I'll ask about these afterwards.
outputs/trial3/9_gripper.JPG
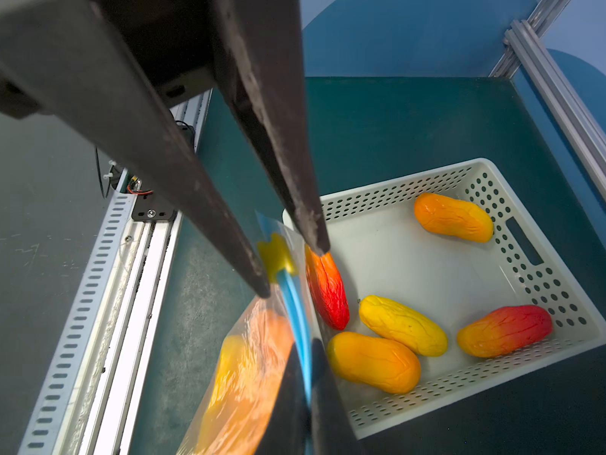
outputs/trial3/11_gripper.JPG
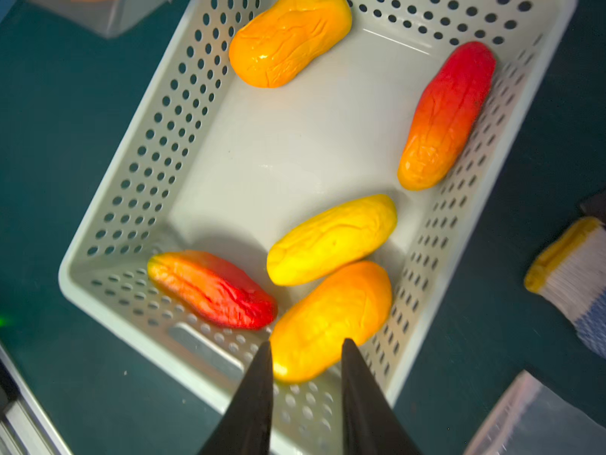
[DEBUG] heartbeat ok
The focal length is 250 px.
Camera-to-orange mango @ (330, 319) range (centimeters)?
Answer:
19.5
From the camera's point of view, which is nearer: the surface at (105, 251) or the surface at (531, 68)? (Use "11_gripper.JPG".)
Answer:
surface at (531, 68)
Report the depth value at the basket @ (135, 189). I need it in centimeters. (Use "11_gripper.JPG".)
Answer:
22.0
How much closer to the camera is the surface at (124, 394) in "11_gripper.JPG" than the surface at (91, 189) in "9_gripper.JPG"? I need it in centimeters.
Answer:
18.6
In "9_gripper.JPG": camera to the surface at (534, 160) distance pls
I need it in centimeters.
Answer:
51.3
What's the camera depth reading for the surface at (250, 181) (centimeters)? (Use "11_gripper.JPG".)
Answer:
26.4
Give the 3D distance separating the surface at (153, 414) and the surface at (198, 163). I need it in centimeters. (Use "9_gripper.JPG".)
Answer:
39.3
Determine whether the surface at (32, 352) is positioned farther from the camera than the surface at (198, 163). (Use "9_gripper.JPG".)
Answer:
yes
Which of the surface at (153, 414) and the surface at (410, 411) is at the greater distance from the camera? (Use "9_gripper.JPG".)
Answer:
surface at (153, 414)
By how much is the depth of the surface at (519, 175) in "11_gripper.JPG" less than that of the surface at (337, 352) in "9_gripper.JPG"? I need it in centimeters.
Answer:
9.9
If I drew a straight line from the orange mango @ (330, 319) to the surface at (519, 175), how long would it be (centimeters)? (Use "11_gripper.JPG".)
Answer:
20.8
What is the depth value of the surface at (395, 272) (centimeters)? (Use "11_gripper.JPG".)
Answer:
24.0
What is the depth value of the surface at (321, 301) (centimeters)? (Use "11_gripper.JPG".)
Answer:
20.1
